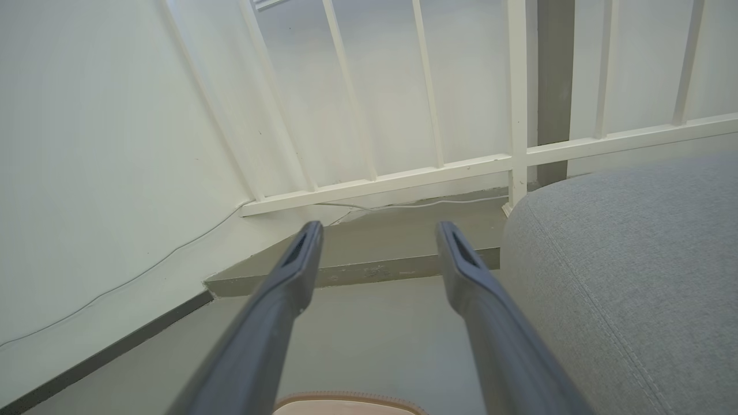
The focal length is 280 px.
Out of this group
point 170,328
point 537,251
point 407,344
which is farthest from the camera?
point 170,328

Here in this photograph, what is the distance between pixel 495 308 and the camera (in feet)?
0.231

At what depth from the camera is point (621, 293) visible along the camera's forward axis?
238mm

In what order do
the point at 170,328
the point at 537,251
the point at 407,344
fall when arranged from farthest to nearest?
1. the point at 170,328
2. the point at 407,344
3. the point at 537,251

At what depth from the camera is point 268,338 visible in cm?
6.5

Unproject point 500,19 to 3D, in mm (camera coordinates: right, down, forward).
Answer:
(363, -520, 756)

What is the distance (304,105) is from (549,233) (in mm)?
828

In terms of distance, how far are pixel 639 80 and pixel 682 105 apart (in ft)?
0.342

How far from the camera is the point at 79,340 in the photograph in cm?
73.3

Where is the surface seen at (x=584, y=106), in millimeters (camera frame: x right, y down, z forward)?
(602, -285, 767)

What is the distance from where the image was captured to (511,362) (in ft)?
0.192

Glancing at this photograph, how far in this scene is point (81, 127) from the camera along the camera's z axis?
25.01 inches

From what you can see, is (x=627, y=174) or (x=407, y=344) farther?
(x=407, y=344)

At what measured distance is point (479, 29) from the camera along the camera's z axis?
77.5 centimetres

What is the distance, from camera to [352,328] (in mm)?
682

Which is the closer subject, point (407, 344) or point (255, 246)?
point (407, 344)

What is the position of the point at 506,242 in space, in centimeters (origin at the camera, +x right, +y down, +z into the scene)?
(22.2, 5.5, 45.4)

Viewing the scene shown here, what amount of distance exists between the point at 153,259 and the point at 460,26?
3.588 ft

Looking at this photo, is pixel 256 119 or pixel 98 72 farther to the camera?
pixel 256 119

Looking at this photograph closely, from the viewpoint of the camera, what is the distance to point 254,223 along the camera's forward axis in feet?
3.098

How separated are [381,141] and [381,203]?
216mm

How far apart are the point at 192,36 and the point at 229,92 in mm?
158

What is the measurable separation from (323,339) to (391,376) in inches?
7.69
